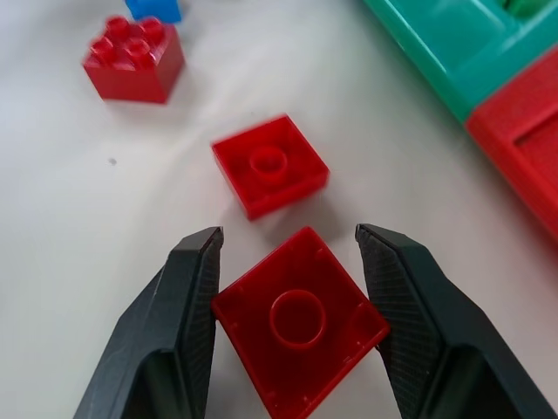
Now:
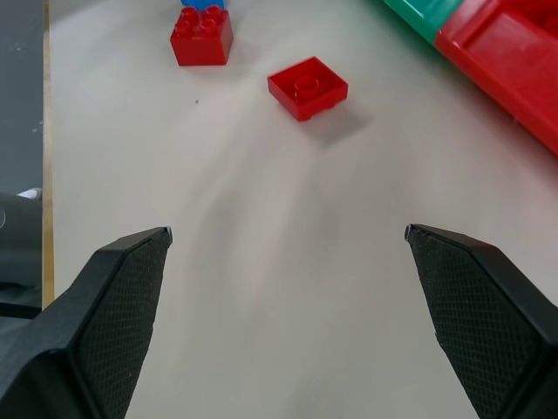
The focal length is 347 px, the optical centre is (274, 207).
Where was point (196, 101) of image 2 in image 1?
[111, 161]
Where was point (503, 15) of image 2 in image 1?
out of view
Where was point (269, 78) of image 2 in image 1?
[214, 146]
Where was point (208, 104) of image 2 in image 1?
[129, 165]
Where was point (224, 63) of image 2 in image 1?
[163, 101]
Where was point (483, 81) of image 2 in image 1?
[541, 207]
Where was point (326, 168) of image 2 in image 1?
hidden
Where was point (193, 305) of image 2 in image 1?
out of view
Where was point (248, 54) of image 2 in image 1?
[199, 90]
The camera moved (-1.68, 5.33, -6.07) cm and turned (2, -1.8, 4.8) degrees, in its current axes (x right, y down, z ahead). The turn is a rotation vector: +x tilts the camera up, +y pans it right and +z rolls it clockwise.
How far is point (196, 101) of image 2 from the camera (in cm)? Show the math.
Match in image 1: (111, 161)
Lens distortion: small
With the camera's turn undone = (111, 161) rotated by (-2, 1.8, -4.8) degrees = (122, 187)
Disparity in y = 187 − 101 = 86 px
Pixels from centre = 187 − 207 = -20 px
Depth = (focal length × move down − pixels from centre × move ahead) / disparity = (347 × 5.33 − (-20) × (-6.07)) / 86 = (1849.51 − 121.4) / 86 = 1728.11 / 86 = 20.1 cm
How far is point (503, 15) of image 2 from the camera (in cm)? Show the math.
Match in image 1: out of view, so can't triangulate
Depth by eye ≈ 14.7 cm
